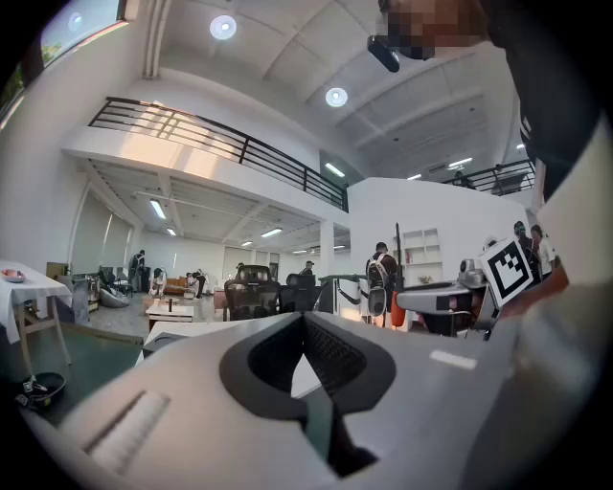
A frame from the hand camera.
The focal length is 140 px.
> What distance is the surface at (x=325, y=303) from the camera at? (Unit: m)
2.46
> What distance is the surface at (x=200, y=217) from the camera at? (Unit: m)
3.90
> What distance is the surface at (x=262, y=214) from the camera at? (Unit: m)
3.83
